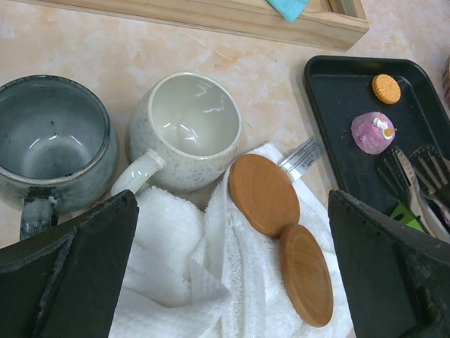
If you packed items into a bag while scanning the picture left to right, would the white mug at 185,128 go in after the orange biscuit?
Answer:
No
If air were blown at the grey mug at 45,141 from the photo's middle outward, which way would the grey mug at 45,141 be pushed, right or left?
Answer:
Left
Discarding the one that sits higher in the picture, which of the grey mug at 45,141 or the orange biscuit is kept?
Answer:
The grey mug
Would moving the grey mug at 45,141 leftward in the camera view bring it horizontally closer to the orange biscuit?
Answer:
No
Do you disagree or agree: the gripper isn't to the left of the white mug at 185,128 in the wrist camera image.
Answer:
Agree
